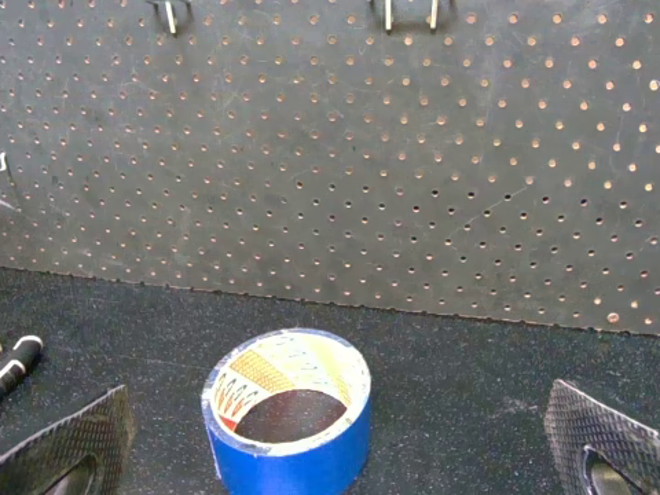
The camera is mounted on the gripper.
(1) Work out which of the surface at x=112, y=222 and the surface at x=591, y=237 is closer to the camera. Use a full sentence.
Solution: Weighing the surface at x=112, y=222 against the surface at x=591, y=237 for camera distance, the nearer is the surface at x=591, y=237.
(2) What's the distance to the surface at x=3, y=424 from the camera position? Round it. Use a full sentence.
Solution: The distance from the camera to the surface at x=3, y=424 comes out to 11 inches.
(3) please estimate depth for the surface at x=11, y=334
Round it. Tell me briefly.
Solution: The surface at x=11, y=334 is at a depth of 14 inches.
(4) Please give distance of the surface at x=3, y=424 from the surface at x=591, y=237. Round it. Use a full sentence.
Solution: The real-world distance between the surface at x=3, y=424 and the surface at x=591, y=237 is approximately 17 inches.
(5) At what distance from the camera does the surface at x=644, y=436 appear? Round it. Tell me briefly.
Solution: The scene depth at the surface at x=644, y=436 is 3 inches.
